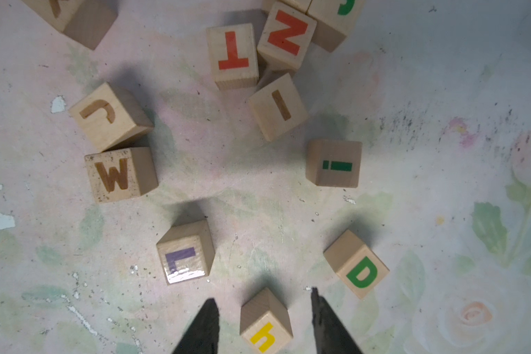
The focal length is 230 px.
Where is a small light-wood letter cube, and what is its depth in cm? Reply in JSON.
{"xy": [354, 262], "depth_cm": 16.7}
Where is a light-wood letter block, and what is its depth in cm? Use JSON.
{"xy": [186, 250], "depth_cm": 15.8}
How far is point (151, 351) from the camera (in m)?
0.20
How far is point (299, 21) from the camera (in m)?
0.14
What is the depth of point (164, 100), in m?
0.17
